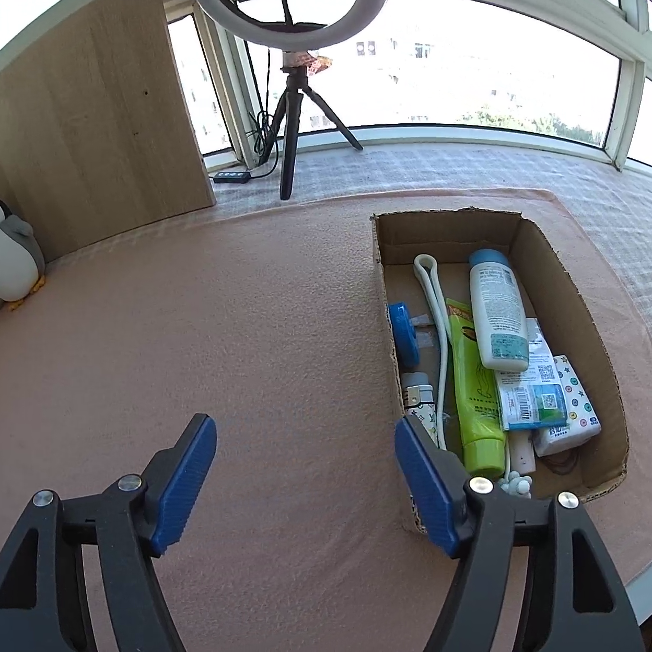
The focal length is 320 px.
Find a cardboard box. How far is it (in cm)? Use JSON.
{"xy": [580, 307], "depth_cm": 19.4}
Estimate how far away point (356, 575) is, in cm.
17.7
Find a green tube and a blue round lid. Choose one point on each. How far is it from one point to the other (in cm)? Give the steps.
Green tube: pixel (475, 391), depth ~ 20.5 cm
Blue round lid: pixel (402, 339), depth ~ 22.1 cm
Gap across the image ~ 6.5 cm
Depth gap = 22.1 - 20.5 = 1.6 cm
Total distance = sqrt(gap across the image**2 + depth gap**2) = sqrt(6.5**2 + 1.6**2) = 6.7 cm
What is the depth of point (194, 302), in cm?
34.2
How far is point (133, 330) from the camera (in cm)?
33.5
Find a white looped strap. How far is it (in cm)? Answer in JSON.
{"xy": [433, 307], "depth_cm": 26.6}
